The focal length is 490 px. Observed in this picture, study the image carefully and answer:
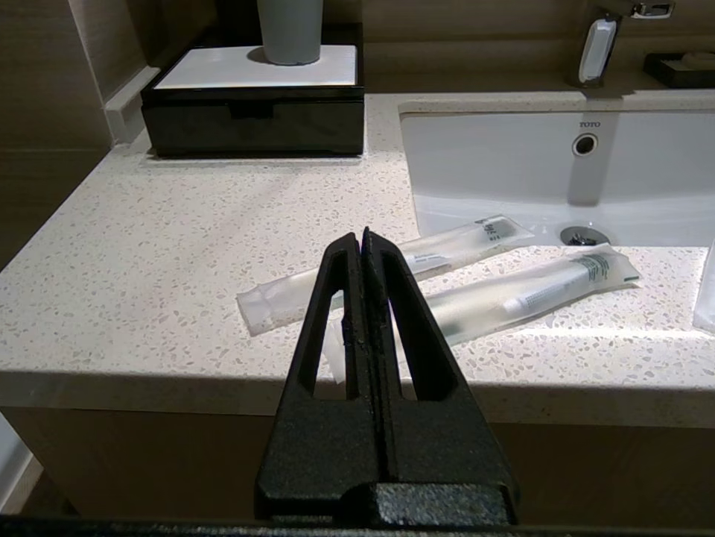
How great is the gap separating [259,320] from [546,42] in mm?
582

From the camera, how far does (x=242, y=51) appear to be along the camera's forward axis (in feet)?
1.81

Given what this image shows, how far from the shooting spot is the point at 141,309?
1.041 feet

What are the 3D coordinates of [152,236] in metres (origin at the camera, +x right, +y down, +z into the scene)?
(-0.167, -0.026, 0.383)

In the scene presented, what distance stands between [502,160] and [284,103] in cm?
31.9

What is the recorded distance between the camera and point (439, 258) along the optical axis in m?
0.35

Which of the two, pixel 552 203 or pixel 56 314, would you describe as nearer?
pixel 56 314

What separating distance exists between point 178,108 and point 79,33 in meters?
0.11

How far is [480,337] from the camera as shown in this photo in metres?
0.30

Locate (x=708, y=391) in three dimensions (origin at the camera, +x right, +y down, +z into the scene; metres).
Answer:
(0.190, 0.067, 0.277)

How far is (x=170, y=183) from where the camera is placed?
44.8 centimetres

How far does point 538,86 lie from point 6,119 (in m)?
0.63

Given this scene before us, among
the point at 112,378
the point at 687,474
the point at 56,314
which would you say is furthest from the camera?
the point at 687,474

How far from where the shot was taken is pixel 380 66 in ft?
2.21

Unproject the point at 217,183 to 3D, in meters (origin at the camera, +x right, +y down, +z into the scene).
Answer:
(-0.131, -0.079, 0.448)

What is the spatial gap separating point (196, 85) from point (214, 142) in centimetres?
5.5

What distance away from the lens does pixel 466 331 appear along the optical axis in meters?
0.30

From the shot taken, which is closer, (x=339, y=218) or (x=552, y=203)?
(x=339, y=218)

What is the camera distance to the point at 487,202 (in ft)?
2.17

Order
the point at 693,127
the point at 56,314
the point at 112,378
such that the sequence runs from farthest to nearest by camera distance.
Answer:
the point at 693,127 → the point at 56,314 → the point at 112,378

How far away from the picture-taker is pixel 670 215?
0.65 m

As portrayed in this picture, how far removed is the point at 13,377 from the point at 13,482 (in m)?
0.30

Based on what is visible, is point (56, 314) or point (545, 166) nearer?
point (56, 314)
